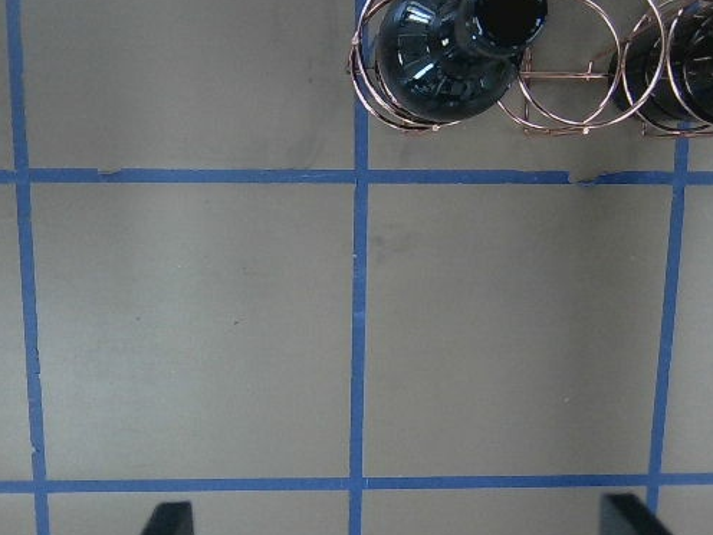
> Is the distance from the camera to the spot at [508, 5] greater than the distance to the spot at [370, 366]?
No
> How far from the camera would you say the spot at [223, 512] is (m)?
0.523 m
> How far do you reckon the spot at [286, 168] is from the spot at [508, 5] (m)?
0.277 m
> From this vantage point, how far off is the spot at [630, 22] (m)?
0.476 m
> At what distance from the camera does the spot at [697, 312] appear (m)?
0.515 m
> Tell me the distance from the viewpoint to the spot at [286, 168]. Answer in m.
0.483 m
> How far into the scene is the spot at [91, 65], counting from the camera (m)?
0.465 m
